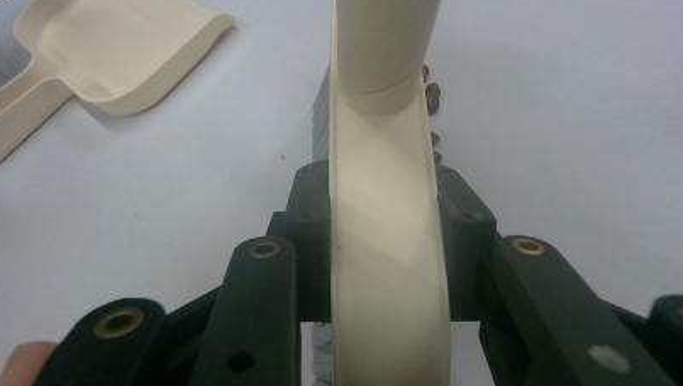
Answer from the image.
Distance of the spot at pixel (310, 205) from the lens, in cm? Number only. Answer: 8.5
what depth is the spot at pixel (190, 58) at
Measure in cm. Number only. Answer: 24.1
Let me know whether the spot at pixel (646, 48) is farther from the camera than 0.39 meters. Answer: No
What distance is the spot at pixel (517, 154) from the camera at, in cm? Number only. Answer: 16.7
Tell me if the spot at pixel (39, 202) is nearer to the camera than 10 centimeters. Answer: No
